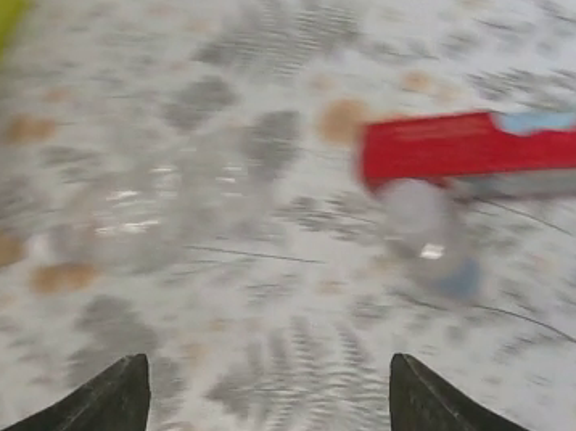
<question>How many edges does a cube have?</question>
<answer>Twelve edges</answer>
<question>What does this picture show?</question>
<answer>It shows a blurry view from a gripper of a few items, including a clear bottle and a long red object, on a leaf-patterned surface.</answer>
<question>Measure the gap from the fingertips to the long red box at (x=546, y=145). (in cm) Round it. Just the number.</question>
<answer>26</answer>
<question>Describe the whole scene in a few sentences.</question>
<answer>A clear plastic bottle lies on a pale surface printed with grey fern-like leaves and orange-brown spots. To the right are a small clear container with a whitish top and a long red object that looks like a box, running off the edge of the photo. Two dark gripper fingers show at the bottom, and the picture is blurry.</answer>
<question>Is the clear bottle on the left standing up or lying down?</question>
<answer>It is lying down on its side.</answer>
